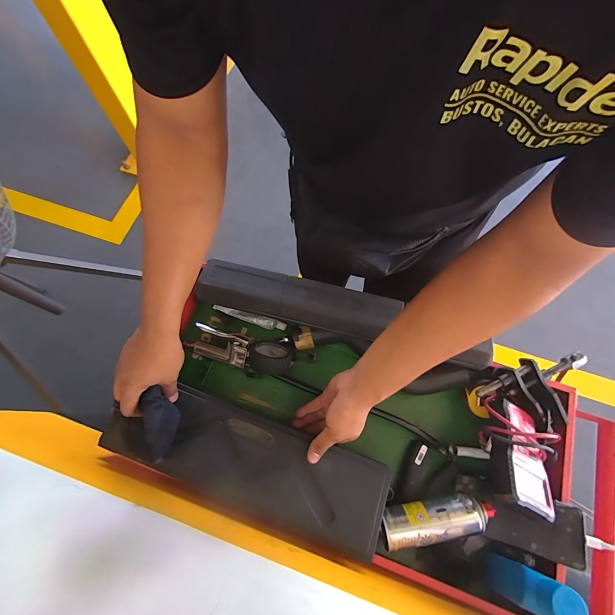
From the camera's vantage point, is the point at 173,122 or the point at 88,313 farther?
the point at 88,313

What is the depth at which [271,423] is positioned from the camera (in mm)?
471

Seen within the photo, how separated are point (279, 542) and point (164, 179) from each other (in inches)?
18.72

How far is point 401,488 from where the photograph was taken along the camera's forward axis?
0.491 meters

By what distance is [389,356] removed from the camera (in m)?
0.372

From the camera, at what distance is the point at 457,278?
0.327 metres

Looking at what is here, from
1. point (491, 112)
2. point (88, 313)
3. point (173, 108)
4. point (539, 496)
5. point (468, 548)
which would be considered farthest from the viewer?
point (88, 313)

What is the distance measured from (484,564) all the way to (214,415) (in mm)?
448

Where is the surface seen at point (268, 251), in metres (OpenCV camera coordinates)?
(-0.171, -0.249, 1.368)

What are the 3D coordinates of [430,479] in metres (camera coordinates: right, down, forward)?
(0.198, 0.278, 0.498)

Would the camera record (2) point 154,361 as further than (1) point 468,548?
No

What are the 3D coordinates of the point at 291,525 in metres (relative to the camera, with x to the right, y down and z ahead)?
(-0.021, 0.298, 0.421)

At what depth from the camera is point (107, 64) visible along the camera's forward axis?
3.506 ft

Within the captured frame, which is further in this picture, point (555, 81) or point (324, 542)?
point (324, 542)

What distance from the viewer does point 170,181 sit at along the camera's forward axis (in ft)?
1.116

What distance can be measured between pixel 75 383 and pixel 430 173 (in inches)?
54.67

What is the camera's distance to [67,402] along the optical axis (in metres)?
1.132

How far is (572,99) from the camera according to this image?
156 millimetres

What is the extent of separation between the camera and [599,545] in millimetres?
418

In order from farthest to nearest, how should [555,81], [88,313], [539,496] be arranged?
[88,313]
[539,496]
[555,81]

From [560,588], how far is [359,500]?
0.767 ft

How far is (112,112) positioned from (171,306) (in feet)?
4.549

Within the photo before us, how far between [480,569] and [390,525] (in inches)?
6.02
